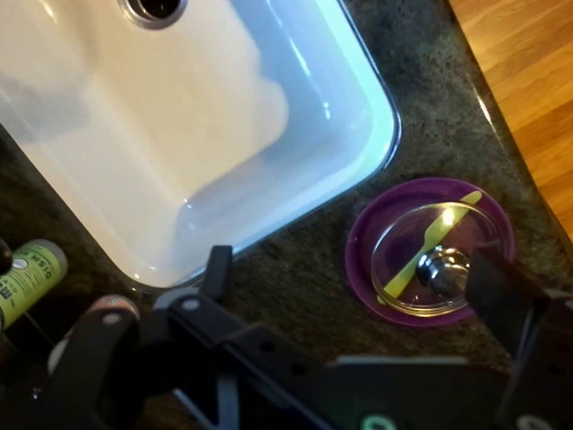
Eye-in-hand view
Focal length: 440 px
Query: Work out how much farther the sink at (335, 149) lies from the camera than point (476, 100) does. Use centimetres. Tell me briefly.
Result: The gap is 14.2 centimetres.
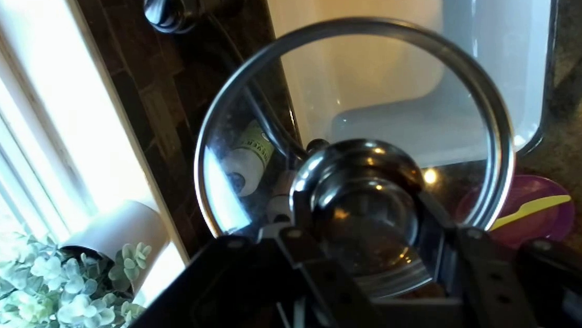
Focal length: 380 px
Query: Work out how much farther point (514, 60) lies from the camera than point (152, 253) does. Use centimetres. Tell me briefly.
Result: The gap is 19.9 centimetres.
